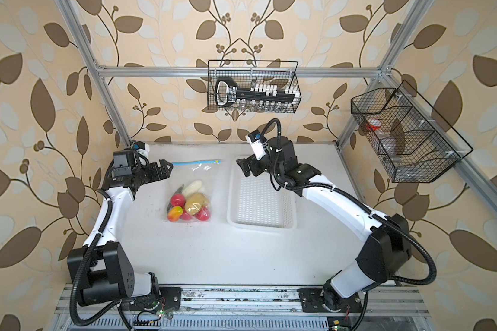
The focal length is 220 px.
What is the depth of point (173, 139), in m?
1.258
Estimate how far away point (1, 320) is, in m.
0.560
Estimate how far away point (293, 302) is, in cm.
75.8
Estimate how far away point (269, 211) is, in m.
0.967
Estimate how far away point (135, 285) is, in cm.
56.0
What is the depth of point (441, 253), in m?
0.697
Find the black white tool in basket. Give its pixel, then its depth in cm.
(227, 92), 84.9 cm
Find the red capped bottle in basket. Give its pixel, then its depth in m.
(374, 124), 0.821 m
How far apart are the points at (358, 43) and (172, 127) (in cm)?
89.6
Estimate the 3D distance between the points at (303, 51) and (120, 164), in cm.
79.7
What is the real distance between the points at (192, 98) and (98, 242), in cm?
76.7
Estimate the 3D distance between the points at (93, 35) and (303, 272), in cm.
119.4
